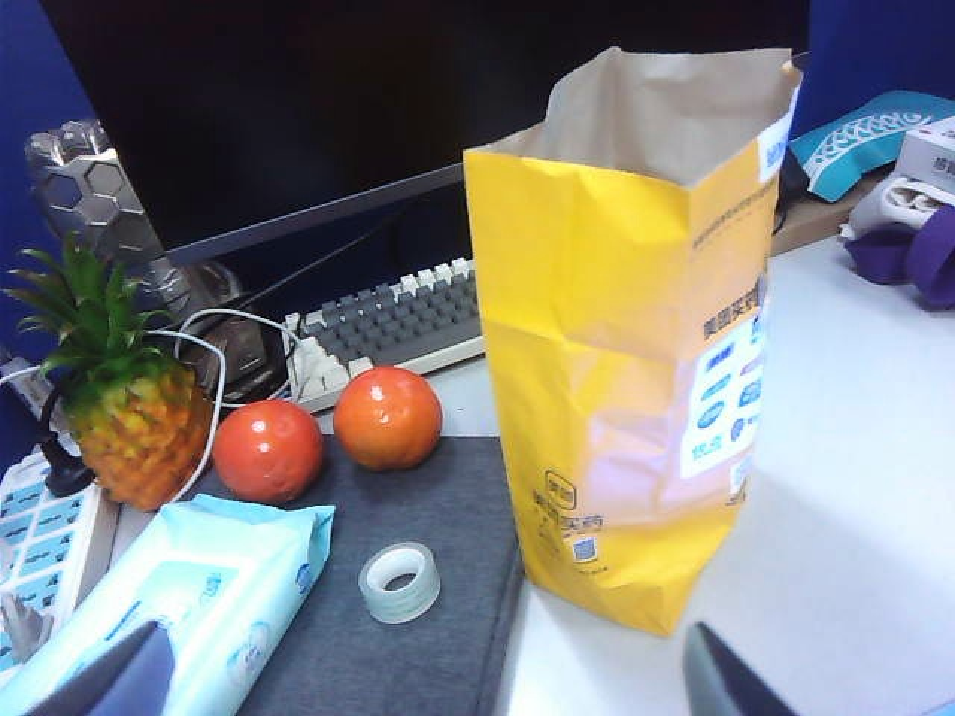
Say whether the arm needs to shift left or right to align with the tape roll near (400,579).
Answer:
left
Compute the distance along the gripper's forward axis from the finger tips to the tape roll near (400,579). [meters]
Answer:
0.236
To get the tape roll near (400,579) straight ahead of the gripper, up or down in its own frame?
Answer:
down
